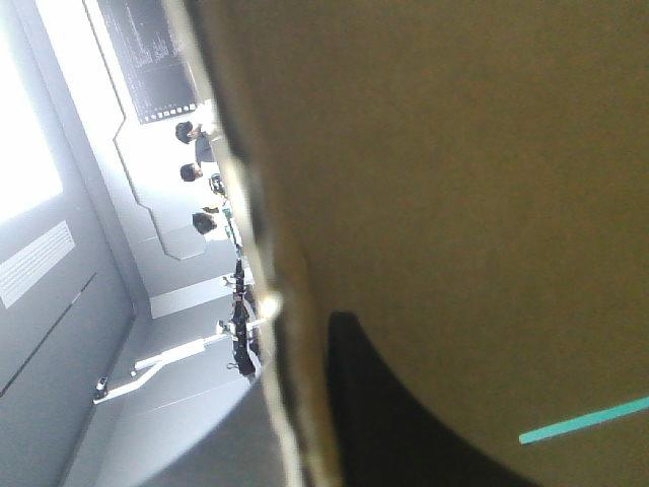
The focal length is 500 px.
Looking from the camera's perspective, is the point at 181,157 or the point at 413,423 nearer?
the point at 413,423

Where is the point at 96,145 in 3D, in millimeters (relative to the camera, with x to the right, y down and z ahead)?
(-1369, -447, 3095)

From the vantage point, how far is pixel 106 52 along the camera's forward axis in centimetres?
302.8

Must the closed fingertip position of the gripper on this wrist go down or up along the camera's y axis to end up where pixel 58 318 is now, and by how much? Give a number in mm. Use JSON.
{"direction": "down", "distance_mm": 438}

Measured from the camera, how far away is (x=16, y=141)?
2.44 metres

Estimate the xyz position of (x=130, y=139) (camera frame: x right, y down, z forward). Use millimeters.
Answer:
(-1177, -490, 3125)

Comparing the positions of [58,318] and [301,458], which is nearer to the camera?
[301,458]

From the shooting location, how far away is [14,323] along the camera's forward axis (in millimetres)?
2076

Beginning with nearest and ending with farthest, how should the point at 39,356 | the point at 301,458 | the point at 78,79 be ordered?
the point at 301,458 → the point at 39,356 → the point at 78,79

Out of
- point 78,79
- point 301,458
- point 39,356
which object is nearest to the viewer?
point 301,458

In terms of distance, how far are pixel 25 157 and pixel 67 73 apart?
0.77 m

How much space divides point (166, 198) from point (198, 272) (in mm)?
550

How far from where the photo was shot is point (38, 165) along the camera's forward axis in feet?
8.41

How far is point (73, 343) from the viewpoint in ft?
8.09

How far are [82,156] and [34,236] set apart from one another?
831 millimetres

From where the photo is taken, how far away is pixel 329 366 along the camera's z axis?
10.2cm

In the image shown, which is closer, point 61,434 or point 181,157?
point 61,434

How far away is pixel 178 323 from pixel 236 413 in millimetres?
3347

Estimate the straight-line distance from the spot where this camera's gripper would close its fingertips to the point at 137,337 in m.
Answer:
3.24

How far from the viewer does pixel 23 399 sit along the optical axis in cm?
201.0

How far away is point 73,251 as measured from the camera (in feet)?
8.81

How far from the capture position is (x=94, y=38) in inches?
117.95

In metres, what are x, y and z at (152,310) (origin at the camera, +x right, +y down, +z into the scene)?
(-1.110, 0.613, 3.336)

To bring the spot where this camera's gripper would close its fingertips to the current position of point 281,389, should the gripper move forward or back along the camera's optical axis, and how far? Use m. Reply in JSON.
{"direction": "back", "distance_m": 0.037}

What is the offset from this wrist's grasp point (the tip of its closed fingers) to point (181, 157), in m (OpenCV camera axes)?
(-0.889, -0.419, 3.081)

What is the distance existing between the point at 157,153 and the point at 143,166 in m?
0.12

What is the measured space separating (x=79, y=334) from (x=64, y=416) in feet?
1.40
